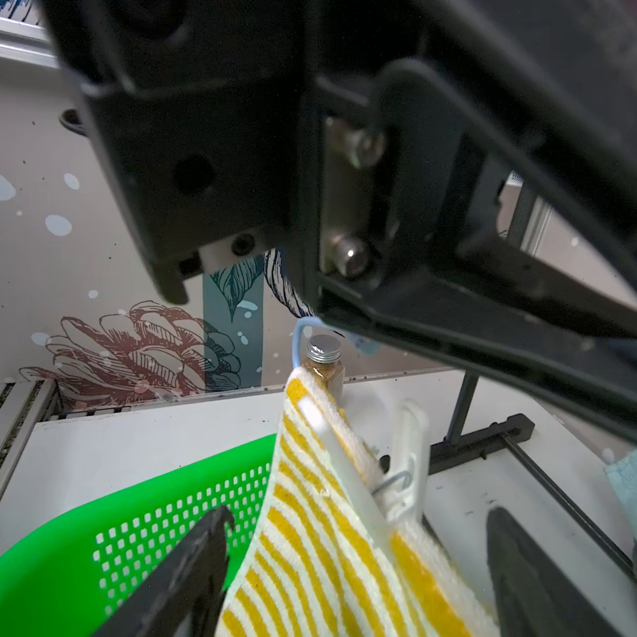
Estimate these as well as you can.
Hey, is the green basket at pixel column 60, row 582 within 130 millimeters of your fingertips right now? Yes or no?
No
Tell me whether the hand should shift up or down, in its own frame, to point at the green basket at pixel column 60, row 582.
Down
